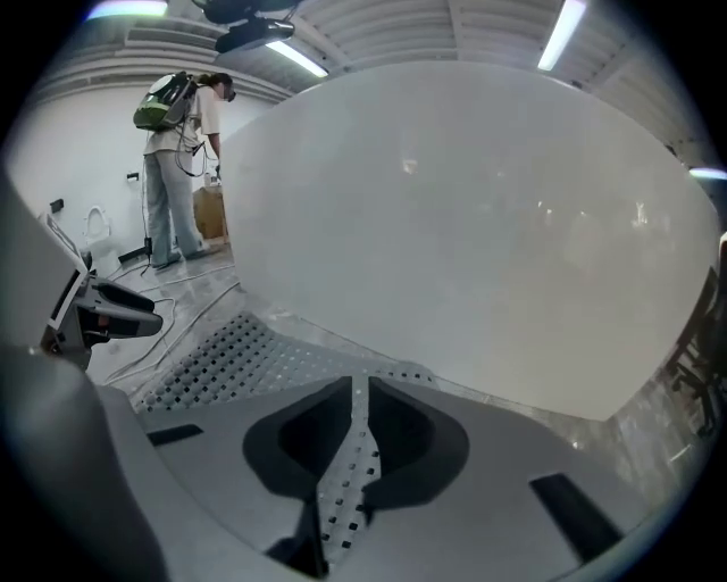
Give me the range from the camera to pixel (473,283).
23 cm.
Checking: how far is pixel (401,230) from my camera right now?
26 cm.
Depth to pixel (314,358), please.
36 cm.
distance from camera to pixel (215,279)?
70 cm.
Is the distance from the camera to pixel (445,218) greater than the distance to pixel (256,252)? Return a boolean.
False
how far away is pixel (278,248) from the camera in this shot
42 cm.
